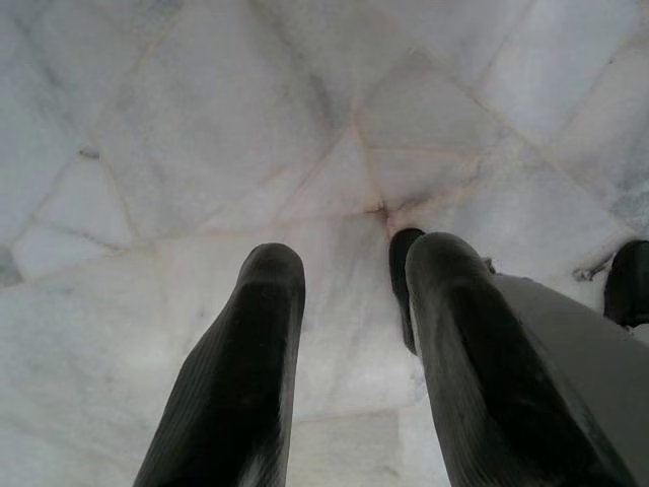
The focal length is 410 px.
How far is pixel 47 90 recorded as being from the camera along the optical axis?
0.64m

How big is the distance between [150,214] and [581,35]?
0.70 metres

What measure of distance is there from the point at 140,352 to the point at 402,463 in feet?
1.54

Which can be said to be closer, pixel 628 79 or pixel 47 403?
pixel 628 79

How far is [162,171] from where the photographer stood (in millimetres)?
642

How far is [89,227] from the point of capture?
66.0cm

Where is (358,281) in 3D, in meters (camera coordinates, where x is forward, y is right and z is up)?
(0.642, 0.048, -0.056)

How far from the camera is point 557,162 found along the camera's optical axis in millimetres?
613

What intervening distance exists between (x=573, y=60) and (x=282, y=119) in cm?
43.9

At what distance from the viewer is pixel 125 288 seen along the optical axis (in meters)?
0.67

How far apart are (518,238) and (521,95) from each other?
0.21 meters

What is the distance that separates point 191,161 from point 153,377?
363 millimetres

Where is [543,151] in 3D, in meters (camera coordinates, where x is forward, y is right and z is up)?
(0.612, 0.322, 0.141)

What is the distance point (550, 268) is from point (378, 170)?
0.30 metres

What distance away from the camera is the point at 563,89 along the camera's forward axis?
60.5 centimetres

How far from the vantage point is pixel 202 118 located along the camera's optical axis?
0.63m

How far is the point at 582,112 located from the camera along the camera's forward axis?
607mm

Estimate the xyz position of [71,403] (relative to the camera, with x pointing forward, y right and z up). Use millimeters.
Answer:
(702, -438, -269)

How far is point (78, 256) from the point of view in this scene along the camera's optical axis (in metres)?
0.67

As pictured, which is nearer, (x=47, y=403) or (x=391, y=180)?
(x=391, y=180)
